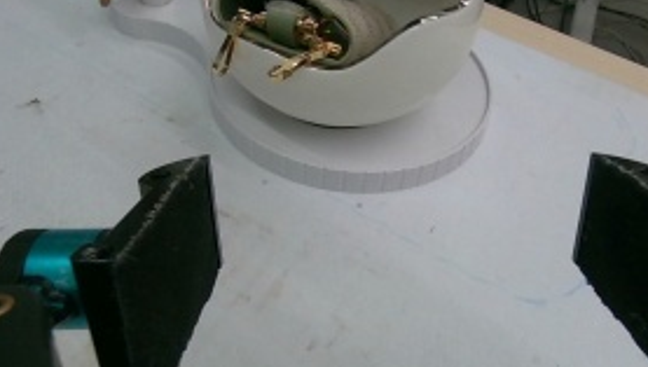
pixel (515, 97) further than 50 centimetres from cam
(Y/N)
N
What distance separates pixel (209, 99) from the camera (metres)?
0.303 metres
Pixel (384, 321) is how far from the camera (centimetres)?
21.2 centimetres
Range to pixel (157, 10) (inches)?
13.4 inches
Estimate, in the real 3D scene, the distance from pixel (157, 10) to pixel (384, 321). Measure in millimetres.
250 millimetres
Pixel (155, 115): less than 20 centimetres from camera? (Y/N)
N
